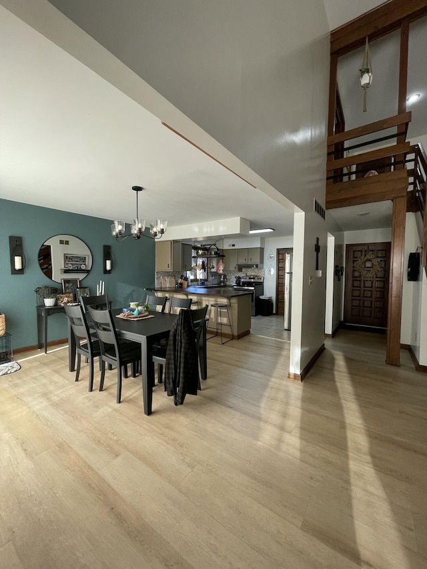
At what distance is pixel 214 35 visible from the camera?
1.18 m

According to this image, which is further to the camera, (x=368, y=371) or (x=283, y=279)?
(x=283, y=279)

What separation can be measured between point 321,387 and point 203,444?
1636 mm

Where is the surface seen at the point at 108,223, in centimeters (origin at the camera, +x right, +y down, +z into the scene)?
(-228, -132, 513)

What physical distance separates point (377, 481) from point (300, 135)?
3006mm

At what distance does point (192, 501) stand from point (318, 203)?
3.50m

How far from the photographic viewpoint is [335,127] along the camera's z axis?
4539 mm

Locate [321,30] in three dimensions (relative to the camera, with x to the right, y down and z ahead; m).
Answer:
(1.35, -3.19, 2.97)

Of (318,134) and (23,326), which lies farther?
(23,326)

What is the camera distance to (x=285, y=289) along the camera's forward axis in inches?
206

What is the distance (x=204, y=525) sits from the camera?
50.4 inches

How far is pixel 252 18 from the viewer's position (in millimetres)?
1464

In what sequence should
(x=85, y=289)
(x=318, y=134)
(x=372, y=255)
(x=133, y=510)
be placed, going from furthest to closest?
(x=372, y=255)
(x=85, y=289)
(x=318, y=134)
(x=133, y=510)

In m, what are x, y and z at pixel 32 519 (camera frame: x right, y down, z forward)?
(-1.00, 1.30, 1.31)

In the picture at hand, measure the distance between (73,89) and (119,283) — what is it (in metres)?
4.35

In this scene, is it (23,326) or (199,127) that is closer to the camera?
(199,127)

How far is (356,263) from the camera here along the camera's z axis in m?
5.73

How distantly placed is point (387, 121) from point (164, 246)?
4818 millimetres

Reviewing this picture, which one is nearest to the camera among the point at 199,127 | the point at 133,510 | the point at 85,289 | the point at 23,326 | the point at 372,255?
the point at 199,127

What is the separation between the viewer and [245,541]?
3.95 feet

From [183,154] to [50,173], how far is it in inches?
64.9

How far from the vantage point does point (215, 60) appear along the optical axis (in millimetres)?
1202

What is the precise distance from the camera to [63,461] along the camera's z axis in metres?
1.69
